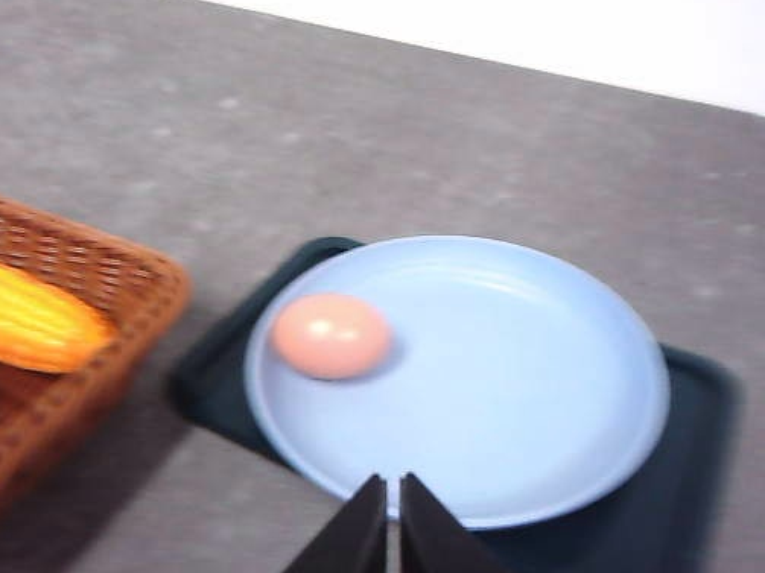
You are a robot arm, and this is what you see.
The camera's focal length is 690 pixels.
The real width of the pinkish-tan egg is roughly 5.9 cm.
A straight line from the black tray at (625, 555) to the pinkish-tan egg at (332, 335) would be 16.3 cm long.
